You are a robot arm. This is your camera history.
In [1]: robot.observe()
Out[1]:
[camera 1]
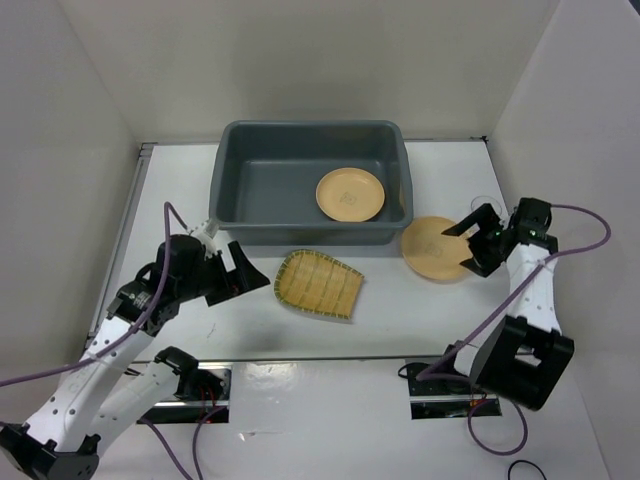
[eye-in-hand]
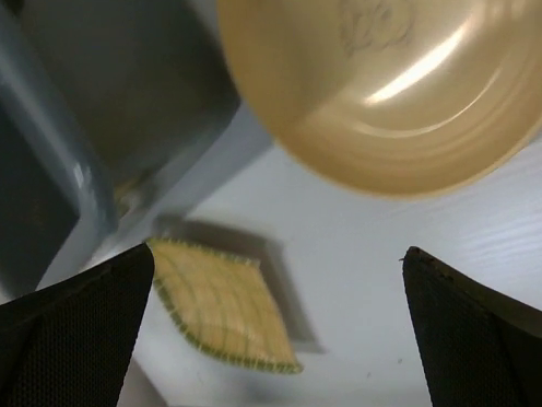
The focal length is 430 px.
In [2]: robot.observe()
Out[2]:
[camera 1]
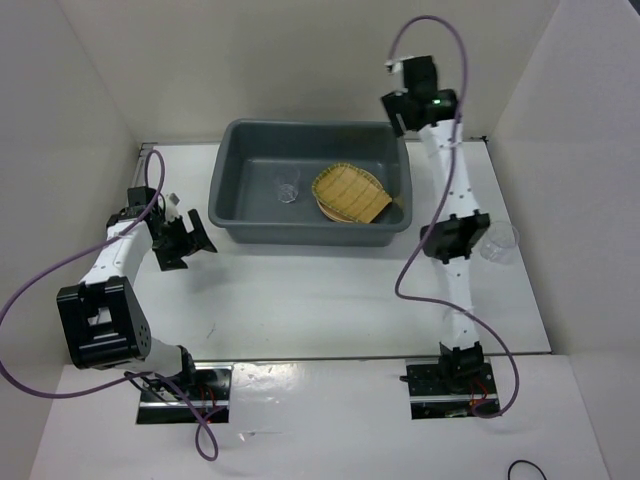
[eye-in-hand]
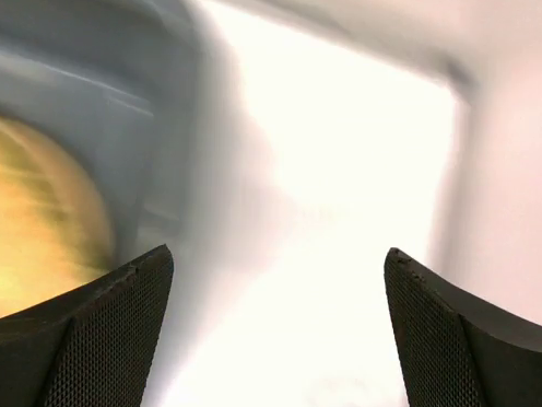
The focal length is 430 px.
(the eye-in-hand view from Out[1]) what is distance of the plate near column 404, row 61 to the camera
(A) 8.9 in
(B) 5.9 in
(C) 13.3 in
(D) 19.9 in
(A) 8.9 in
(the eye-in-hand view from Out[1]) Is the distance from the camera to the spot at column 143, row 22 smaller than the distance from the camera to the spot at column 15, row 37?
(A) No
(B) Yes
(A) No
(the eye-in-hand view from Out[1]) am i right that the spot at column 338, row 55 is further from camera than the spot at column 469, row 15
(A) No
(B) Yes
(B) Yes
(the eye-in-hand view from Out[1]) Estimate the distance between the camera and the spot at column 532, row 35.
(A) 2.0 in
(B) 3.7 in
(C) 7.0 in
(C) 7.0 in
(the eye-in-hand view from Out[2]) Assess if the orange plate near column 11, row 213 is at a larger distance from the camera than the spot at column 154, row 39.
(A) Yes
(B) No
(B) No
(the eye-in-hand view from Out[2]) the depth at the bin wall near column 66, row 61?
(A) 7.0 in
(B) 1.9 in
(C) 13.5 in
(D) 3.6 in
(C) 13.5 in
